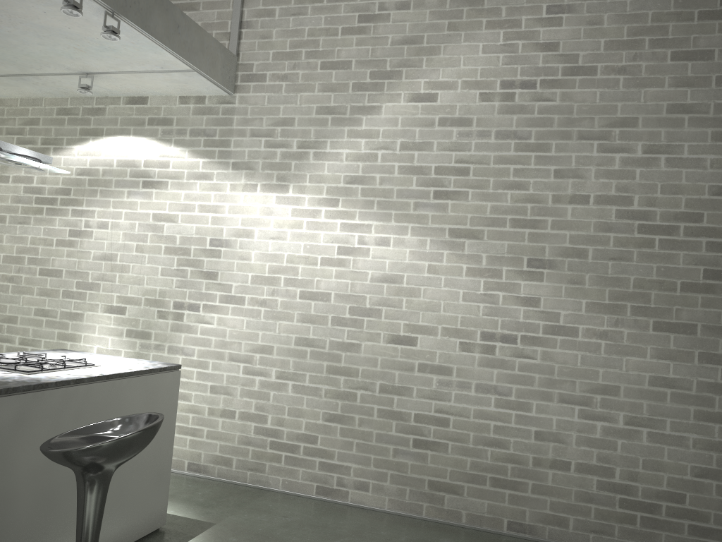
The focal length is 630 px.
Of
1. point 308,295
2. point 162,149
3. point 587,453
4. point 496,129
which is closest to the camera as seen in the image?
point 587,453

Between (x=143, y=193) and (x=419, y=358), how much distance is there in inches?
104

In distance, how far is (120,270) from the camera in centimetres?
516

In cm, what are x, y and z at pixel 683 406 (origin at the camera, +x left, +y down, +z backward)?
(-201, 85, -390)

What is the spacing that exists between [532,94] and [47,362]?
3425 mm

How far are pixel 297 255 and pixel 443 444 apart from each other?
5.66 ft

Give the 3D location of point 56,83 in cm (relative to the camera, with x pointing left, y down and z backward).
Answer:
(248, -153, -509)

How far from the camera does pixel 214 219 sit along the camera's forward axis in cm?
494

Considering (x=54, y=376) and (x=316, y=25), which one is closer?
(x=54, y=376)

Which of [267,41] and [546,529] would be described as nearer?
[546,529]

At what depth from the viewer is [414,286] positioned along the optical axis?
444cm

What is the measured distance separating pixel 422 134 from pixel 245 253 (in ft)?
5.30

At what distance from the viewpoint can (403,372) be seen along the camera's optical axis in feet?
14.5

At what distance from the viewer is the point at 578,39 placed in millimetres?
4232

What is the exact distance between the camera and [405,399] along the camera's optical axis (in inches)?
173

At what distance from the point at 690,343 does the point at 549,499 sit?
1.34m

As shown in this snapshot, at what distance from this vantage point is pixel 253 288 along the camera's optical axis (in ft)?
15.8

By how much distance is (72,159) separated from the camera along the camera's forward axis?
5376 mm

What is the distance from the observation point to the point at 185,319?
4953 mm

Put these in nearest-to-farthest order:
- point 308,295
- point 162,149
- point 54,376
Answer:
point 54,376, point 308,295, point 162,149

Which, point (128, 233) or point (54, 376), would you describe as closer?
point (54, 376)

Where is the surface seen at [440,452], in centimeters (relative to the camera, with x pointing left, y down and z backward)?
(-55, 125, -431)

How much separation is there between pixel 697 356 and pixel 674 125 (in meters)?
1.47
